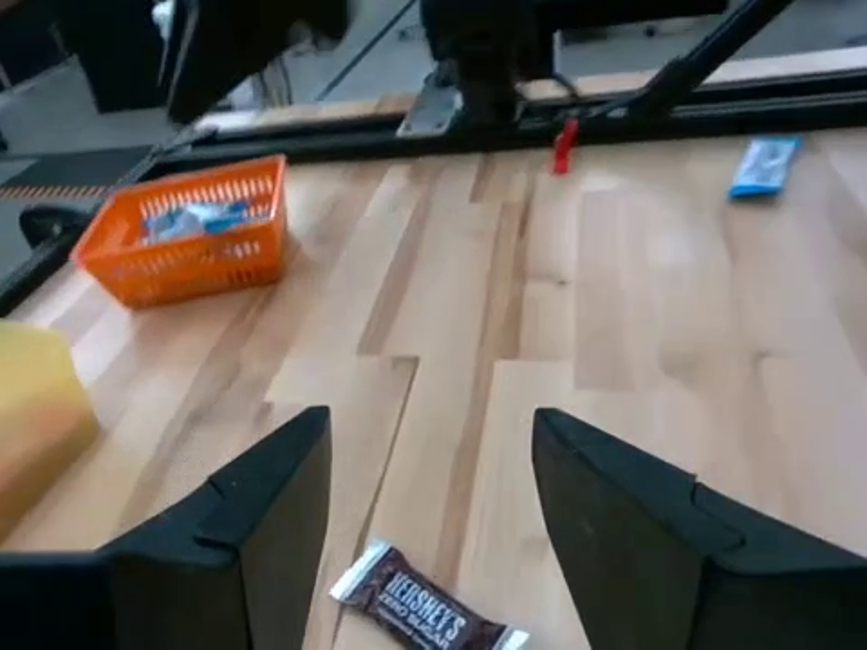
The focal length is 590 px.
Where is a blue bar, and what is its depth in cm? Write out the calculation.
Pixel: (763, 163)
Edge pixels: (741, 159), (787, 176)
Span in pixels = sqrt((787 - 741)**2 + (176 - 159)**2) = 49 px
Real span ~ 3.4 cm
Distance from the camera = focal length * real span / span in pixels = 590 * 3.4 / 49 = 40.9 cm
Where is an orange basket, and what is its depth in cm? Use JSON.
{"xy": [190, 228], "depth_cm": 43.4}
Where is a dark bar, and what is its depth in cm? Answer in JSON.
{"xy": [427, 605], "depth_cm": 22.7}
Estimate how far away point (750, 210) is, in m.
0.399
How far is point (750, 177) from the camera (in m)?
0.413
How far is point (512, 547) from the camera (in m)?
0.247
